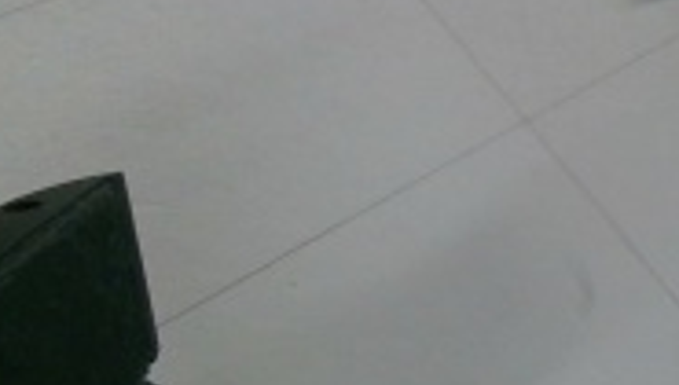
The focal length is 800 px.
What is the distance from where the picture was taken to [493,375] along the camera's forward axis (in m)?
0.179

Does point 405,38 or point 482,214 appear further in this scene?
point 405,38

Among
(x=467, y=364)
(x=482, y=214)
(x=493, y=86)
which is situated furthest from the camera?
(x=493, y=86)

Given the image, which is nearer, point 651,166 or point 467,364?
point 467,364

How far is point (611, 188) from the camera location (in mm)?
206

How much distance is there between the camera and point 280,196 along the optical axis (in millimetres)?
200

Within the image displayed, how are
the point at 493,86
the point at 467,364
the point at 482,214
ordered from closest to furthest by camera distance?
the point at 467,364 → the point at 482,214 → the point at 493,86

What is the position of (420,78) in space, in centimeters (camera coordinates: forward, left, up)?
(22.1, -2.3, 3.1)

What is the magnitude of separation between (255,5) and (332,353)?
0.101 metres

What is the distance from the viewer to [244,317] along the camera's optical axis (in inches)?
7.26

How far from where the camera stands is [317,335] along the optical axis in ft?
0.599

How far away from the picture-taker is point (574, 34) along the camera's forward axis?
0.761ft

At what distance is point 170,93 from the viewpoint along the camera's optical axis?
214mm

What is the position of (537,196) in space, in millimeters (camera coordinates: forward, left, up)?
(204, -52, -1)

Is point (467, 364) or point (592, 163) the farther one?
point (592, 163)

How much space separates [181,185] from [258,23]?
0.053 metres

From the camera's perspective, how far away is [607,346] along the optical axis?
18.4 centimetres

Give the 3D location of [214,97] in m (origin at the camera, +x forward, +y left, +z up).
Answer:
(0.214, 0.030, 0.023)

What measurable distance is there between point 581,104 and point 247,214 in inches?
3.80

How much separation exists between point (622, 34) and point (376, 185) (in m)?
0.092

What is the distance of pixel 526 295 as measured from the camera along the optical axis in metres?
0.190

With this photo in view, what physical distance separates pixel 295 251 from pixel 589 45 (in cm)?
10.7

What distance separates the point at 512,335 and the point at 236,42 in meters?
0.106
